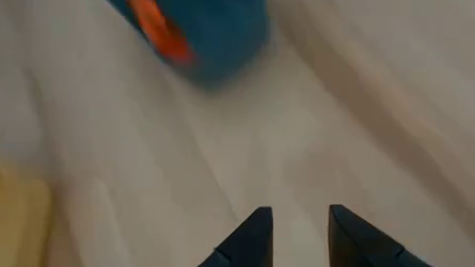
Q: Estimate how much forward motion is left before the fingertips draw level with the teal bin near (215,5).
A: approx. 23.8cm
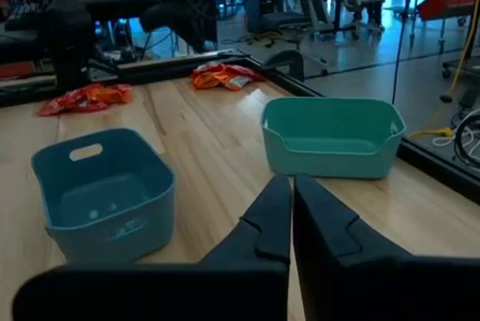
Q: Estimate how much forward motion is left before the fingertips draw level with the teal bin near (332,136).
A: approx. 33.0cm
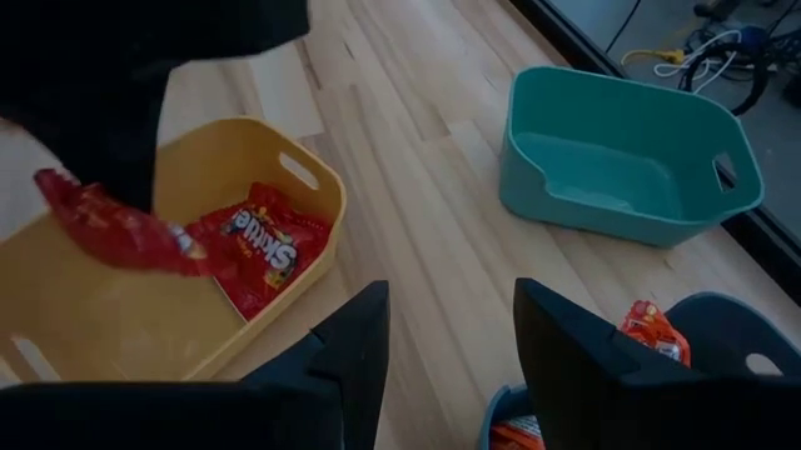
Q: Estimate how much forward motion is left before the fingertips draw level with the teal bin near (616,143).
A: approx. 22.9cm
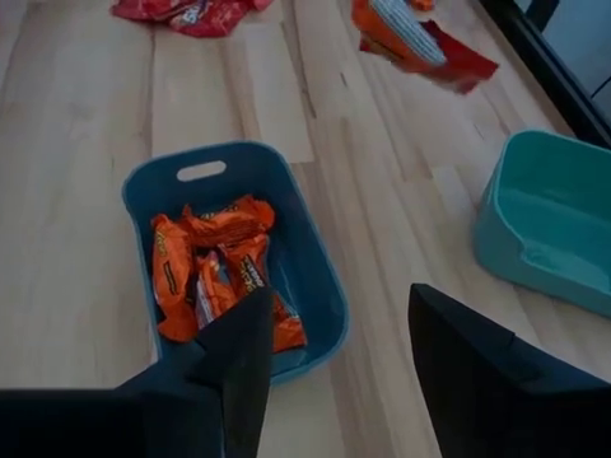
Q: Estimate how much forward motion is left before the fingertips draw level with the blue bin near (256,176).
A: approx. 19.3cm
